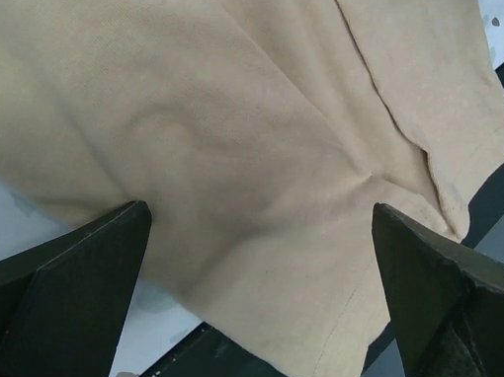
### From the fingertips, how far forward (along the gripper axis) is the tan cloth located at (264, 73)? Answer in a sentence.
The tan cloth located at (264, 73) lies ahead of the gripper tips, along the gripper axis, by 49 mm.

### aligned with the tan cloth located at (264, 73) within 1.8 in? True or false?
True.

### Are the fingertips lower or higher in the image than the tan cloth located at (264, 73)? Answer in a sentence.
In the image, the fingertips appear lower than the tan cloth located at (264, 73).

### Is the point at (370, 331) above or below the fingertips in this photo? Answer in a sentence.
The point at (370, 331) appears below the fingertips in the photo.

